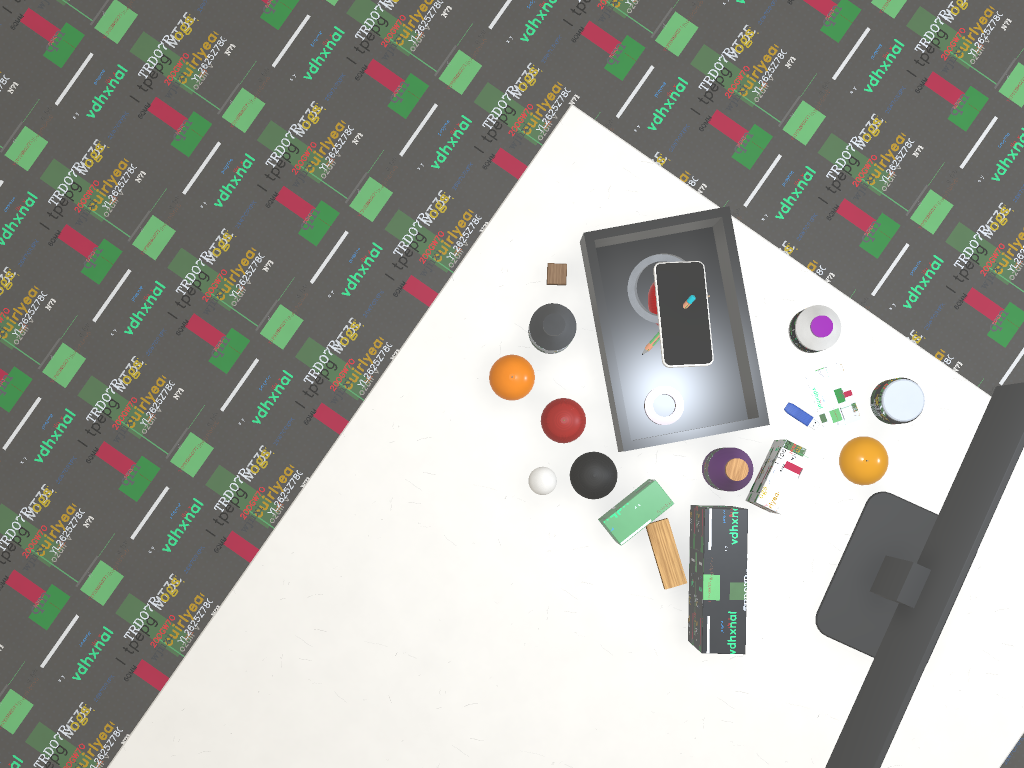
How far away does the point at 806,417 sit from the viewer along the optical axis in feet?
13.446

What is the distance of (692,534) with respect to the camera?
4.045m

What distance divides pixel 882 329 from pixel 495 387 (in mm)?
552

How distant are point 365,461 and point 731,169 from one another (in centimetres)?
104.2

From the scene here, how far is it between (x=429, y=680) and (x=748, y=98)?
1268mm

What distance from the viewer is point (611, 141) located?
411.3 cm

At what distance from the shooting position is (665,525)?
13.344 feet

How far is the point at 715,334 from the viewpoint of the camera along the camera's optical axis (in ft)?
13.466

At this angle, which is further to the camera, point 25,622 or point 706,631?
point 25,622

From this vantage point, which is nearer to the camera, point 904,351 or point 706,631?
point 706,631

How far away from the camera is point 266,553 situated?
4094 mm

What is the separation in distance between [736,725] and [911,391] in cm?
53.2

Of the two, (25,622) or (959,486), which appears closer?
(959,486)

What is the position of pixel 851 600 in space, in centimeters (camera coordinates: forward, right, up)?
(408.9, 47.5, -30.3)

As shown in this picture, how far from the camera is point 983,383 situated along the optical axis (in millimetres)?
4833

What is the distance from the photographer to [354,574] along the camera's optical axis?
4.095 metres

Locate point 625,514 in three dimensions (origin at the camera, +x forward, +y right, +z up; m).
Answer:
(3.929, 0.153, -0.175)

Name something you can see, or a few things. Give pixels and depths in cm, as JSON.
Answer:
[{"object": "bottle", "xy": [552, 328], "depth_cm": 390.2}, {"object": "block", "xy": [556, 274], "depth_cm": 408.2}]
